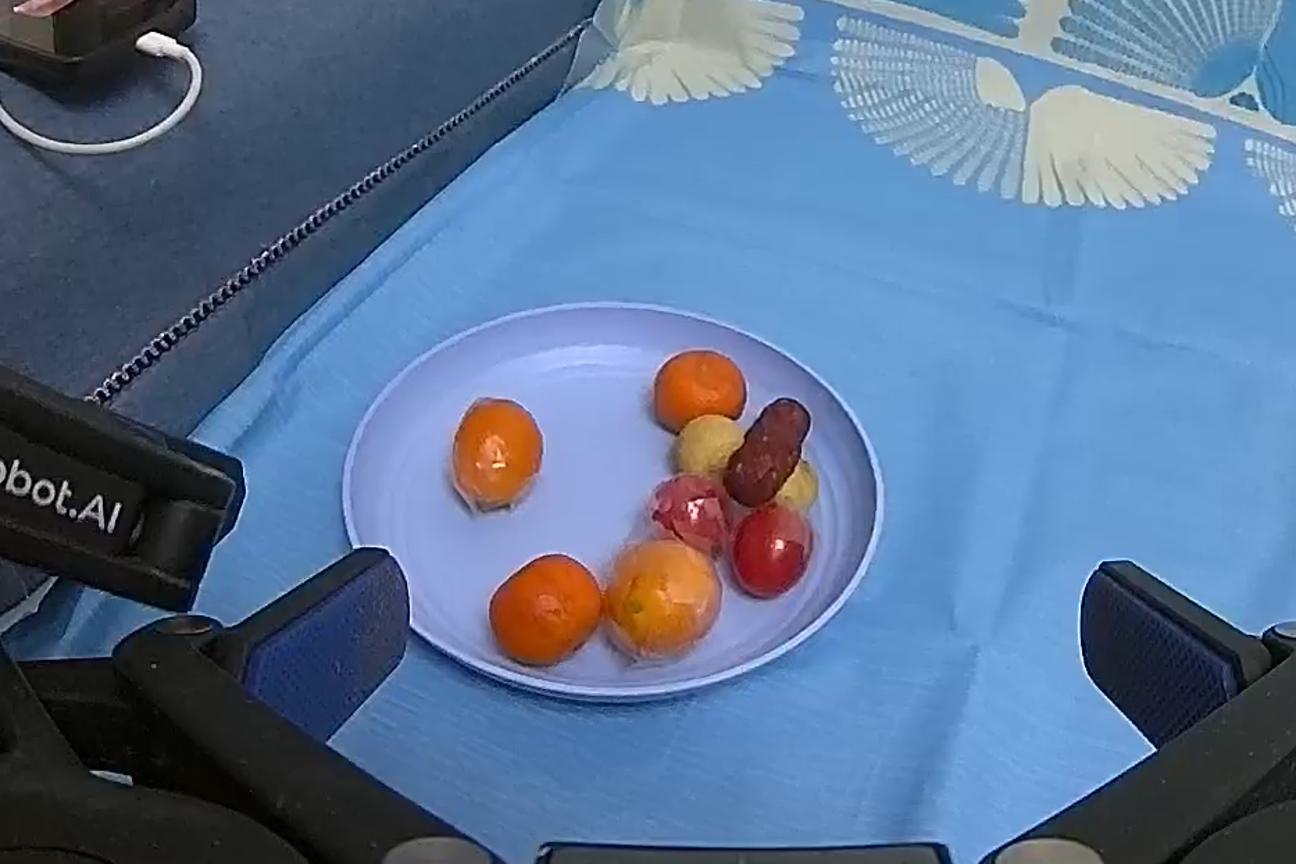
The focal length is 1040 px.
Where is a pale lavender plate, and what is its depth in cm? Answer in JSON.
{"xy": [572, 363], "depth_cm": 44.8}
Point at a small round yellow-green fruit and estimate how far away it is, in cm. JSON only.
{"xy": [711, 439], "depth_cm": 39.9}
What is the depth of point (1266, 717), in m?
0.074
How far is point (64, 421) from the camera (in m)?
0.100
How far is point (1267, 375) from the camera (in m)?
0.487
